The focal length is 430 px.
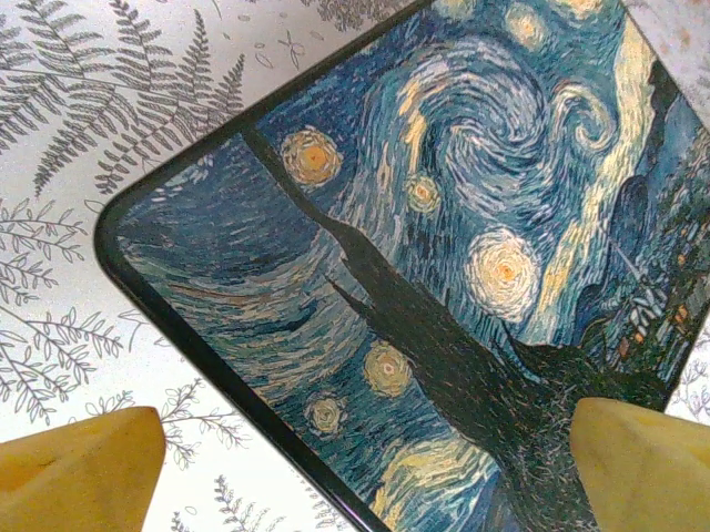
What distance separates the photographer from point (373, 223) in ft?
0.427

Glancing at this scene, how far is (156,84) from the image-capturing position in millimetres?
192

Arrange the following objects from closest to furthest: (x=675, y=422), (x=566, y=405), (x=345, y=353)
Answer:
(x=675, y=422)
(x=345, y=353)
(x=566, y=405)

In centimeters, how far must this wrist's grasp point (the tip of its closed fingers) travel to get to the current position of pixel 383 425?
2.8

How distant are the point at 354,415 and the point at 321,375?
1.4 centimetres

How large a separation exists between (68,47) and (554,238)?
21.1 cm

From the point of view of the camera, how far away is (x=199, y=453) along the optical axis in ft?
0.573

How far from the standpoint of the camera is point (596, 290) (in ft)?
0.531

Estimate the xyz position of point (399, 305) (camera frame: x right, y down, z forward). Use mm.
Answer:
(12, 11, 128)

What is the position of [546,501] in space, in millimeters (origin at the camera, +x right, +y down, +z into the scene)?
(60, 75, 136)

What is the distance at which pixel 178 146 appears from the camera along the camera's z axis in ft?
0.630

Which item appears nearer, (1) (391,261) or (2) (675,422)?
(2) (675,422)

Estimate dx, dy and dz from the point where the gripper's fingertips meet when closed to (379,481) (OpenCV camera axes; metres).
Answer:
(0.004, 0.024, 0.022)

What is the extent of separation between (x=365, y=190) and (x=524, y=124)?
7.3 centimetres

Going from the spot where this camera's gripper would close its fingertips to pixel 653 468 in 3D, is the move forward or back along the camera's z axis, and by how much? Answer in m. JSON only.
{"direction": "back", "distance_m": 0.025}

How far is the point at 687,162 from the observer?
7.89 inches

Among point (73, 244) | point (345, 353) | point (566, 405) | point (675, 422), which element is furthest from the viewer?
point (73, 244)

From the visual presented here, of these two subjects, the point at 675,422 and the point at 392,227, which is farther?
the point at 392,227

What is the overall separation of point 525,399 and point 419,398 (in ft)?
0.130

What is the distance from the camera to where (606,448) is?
0.267ft

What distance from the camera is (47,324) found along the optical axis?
16.1cm

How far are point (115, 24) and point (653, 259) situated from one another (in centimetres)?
25.4

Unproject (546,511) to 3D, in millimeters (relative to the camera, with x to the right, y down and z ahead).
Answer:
(59, 78, 136)

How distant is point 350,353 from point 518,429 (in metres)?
0.062

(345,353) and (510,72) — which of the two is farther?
(510,72)

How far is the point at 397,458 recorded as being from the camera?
119 mm

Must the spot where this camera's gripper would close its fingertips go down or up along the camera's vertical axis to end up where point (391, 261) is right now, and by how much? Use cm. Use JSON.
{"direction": "up", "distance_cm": 3.6}
